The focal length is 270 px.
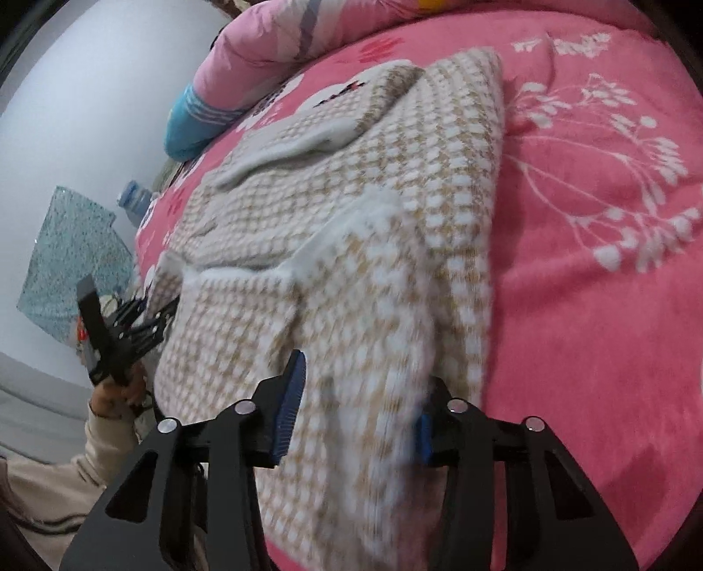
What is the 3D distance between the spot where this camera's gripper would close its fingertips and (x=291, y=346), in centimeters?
4.1

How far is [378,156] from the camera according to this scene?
0.475 ft

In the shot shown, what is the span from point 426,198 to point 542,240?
0.063 meters

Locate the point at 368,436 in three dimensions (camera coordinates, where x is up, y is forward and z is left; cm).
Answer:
(-5.1, 8.5, -0.7)

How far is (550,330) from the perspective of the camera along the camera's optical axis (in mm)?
94

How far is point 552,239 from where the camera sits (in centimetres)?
10.4

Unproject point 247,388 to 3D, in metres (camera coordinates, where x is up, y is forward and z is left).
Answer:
(-0.062, 0.157, 0.065)

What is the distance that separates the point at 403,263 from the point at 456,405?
0.058m

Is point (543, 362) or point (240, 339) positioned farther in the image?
point (240, 339)

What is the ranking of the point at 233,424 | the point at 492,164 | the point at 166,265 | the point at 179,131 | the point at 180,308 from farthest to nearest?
the point at 179,131
the point at 166,265
the point at 180,308
the point at 492,164
the point at 233,424

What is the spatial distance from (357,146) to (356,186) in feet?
0.100

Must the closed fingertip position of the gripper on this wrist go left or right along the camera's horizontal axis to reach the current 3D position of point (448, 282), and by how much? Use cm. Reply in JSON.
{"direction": "right", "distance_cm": 4.2}

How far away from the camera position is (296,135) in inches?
8.33

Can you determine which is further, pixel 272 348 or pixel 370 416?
pixel 272 348

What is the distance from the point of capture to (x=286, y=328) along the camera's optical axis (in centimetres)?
15.5

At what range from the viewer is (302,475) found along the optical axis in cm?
11.1

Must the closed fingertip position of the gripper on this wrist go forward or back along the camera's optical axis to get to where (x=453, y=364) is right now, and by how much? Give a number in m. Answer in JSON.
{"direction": "back", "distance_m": 0.024}

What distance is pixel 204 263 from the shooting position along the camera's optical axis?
0.255 metres

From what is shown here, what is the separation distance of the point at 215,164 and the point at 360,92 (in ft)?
1.616

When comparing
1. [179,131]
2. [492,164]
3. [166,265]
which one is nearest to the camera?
[492,164]

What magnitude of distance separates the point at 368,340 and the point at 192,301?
20.2 centimetres

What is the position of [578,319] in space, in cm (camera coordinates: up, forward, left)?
(-1.3, 8.7, -10.2)

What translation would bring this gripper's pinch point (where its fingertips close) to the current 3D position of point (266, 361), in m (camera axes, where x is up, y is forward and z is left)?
(-0.007, 0.026, 0.050)

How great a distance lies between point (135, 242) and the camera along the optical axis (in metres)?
0.945

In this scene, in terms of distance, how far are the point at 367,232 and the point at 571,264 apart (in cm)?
10.1

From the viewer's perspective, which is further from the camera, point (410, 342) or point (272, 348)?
point (272, 348)

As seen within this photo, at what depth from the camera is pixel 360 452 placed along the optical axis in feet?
0.278
